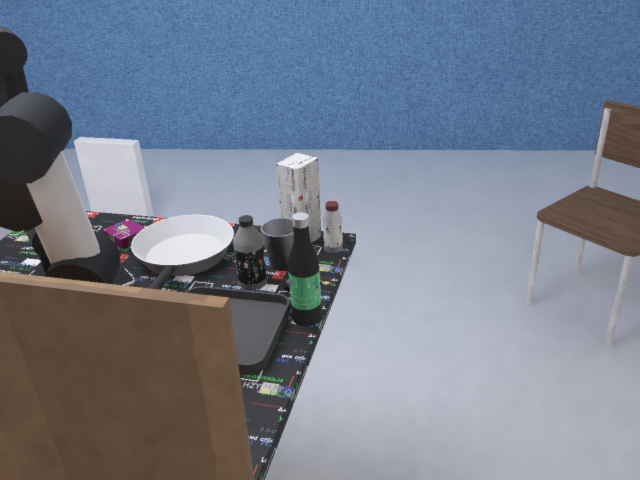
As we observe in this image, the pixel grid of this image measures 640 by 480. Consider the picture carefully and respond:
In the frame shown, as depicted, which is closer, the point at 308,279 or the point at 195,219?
the point at 308,279

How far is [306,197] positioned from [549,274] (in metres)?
1.946

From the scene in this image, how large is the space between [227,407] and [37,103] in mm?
541

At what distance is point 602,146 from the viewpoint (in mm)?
2658

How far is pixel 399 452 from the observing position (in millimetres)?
2105

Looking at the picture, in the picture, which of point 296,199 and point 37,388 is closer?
point 37,388

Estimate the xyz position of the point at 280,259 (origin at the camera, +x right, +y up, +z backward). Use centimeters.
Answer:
(-8.8, -4.4, -138.9)

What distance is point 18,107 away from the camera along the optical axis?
2.952 ft

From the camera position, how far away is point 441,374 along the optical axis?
2.426 meters

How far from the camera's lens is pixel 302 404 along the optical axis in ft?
7.604

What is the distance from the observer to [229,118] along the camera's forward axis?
448.2cm

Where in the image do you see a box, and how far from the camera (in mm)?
(300, 190), 1415 mm

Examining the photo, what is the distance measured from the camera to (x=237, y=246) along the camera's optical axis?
51.22 inches

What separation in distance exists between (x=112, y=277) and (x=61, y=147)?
23.7 cm

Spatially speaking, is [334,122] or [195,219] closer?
[195,219]

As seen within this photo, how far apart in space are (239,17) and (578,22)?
2.173m

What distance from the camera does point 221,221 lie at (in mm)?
1542

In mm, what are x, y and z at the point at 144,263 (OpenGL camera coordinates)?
(-399, -53, -1409)
